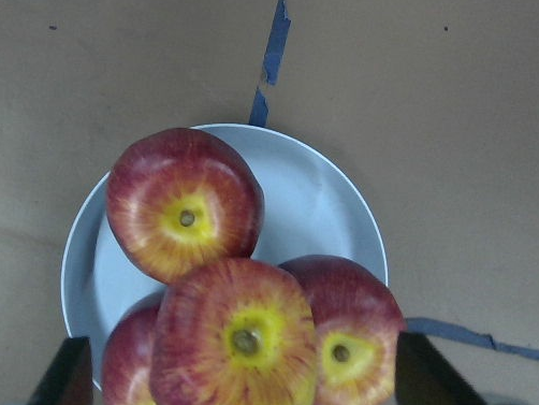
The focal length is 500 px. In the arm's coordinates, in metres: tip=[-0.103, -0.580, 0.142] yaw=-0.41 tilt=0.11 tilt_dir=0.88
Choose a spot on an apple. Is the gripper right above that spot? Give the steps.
Apple: pixel (234, 343)
Spot straight below the gripper: (237, 333)
Gap right in the picture ~ -0.002 m
Gap up in the picture ~ -0.004 m
Picture right, in the arm's axes = (cos(yaw), sin(yaw)) = (cos(-0.41), sin(-0.41)) = (0.917, -0.399)
Picture up, in the arm's axes = (-sin(yaw), cos(yaw)) = (0.399, 0.917)
Move = gap right * picture right + gap up * picture up = -0.002 * (0.917, -0.399) + (-0.004) * (0.399, 0.917) = (-0.003, -0.003) m
Target = tip + move = (-0.103, -0.580) + (-0.003, -0.003) = (-0.106, -0.583) m
Length of the move = sqrt((-0.003)**2 + (-0.003)**2) = 0.004 m
Lined up (within 0.02 m)? 0.004 < 0.02, so yes
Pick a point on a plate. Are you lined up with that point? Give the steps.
Plate: pixel (320, 199)
Spot straight below the gripper: (237, 333)
Gap right in the picture ~ 0.058 m
Gap up in the picture ~ 0.038 m
Picture right, in the arm's axes = (cos(yaw), sin(yaw)) = (cos(-0.41), sin(-0.41)) = (0.917, -0.399)
Picture up, in the arm's axes = (-sin(yaw), cos(yaw)) = (0.399, 0.917)
Move = gap right * picture right + gap up * picture up = 0.058 * (0.917, -0.399) + 0.038 * (0.399, 0.917) = (0.068, 0.012) m
Target = tip + move = (-0.103, -0.580) + (0.068, 0.012) = (-0.035, -0.568) m
Length of the move = sqrt(0.068**2 + 0.012**2) = 0.069 m
Lined up (within 0.02 m)? 0.069 >= 0.02, so no
